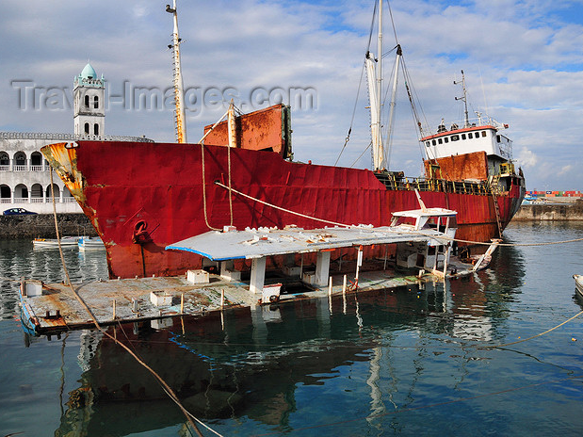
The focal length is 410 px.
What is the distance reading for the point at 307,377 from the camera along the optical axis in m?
9.61

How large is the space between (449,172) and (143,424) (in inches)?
1445

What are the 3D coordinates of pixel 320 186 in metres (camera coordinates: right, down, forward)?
(1.41, -1.53, 20.00)

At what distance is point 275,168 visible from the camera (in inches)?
711

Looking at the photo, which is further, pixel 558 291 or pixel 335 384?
pixel 558 291

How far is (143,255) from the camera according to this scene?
50.2ft

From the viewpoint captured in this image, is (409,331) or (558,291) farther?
(558,291)

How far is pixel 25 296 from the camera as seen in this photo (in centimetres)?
1247

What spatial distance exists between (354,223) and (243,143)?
7.29 m

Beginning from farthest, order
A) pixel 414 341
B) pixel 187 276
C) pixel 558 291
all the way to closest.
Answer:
pixel 558 291 > pixel 187 276 > pixel 414 341

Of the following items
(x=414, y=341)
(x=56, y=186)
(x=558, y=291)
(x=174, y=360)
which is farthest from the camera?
(x=56, y=186)

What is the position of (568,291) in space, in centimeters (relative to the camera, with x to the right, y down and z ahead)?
(1252, 330, 1883)

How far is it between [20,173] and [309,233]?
41.5 m

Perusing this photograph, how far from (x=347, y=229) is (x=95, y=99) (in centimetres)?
4810

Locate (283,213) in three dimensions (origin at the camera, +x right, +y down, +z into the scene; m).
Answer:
(-0.38, -0.23, 18.64)

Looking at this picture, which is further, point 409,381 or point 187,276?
point 187,276

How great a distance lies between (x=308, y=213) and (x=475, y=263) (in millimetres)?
10600

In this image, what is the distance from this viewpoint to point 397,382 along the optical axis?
31.2ft

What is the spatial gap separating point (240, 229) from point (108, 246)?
5131mm

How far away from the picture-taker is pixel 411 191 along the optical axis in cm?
2585

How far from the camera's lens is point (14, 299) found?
1725cm

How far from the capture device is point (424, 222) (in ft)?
65.5

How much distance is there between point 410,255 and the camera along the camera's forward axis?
66.9 feet
